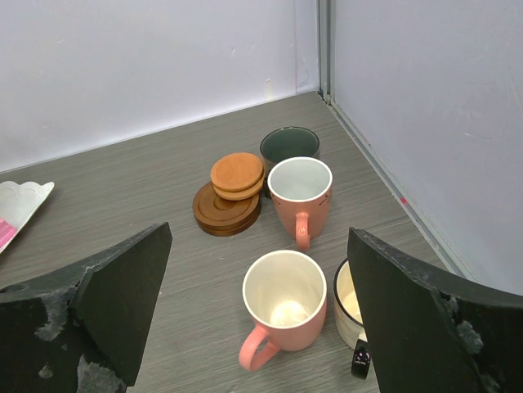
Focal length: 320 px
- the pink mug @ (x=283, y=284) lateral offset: Right by 3 centimetres.
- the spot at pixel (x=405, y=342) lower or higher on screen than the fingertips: Lower.
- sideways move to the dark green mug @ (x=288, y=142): Right by 4 centimetres.
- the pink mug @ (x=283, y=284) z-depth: 36 centimetres.
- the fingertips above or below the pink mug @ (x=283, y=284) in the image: Above.
